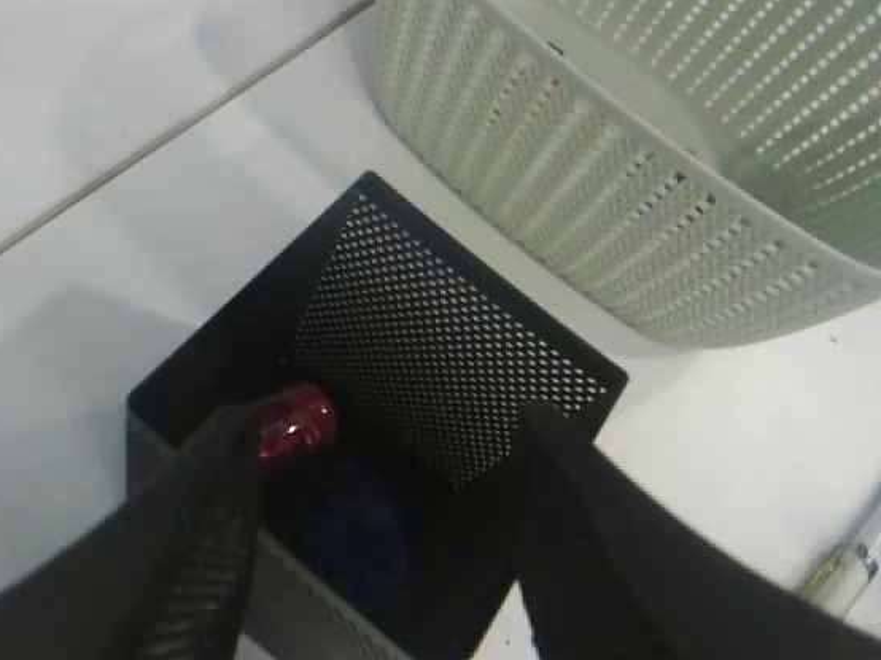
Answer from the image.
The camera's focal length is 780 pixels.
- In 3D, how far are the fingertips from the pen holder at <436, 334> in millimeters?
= 72
